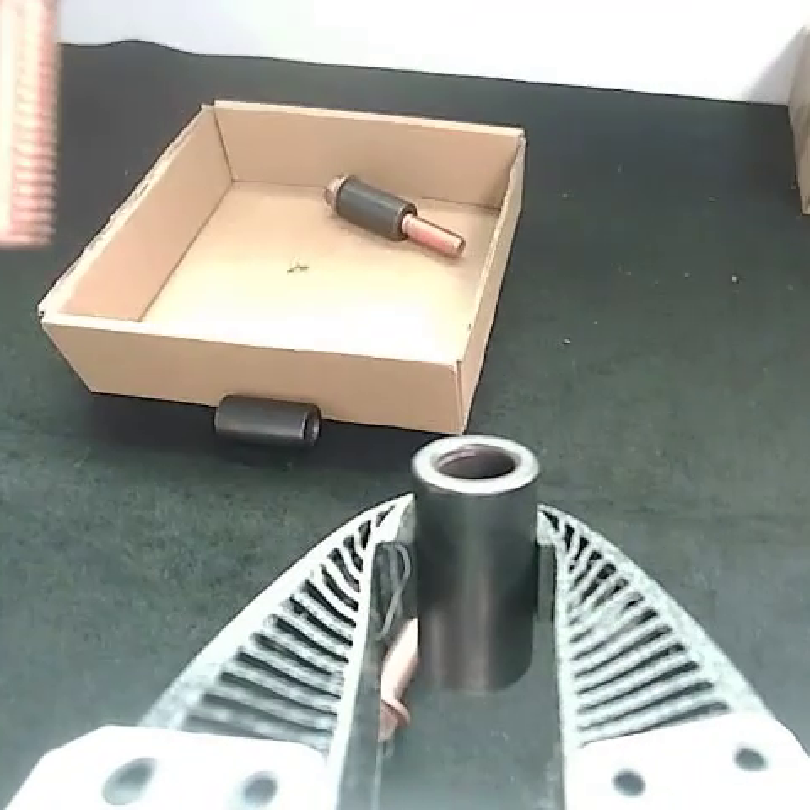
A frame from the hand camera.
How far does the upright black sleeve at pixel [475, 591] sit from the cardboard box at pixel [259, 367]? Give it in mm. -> 193 mm.
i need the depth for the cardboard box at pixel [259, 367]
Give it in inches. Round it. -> 11 in.
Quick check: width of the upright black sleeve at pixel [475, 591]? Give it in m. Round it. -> 0.02 m.
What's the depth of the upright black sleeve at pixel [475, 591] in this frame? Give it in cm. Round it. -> 11 cm.
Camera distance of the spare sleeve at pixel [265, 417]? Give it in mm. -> 289 mm.
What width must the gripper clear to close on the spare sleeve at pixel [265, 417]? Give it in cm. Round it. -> 2 cm.
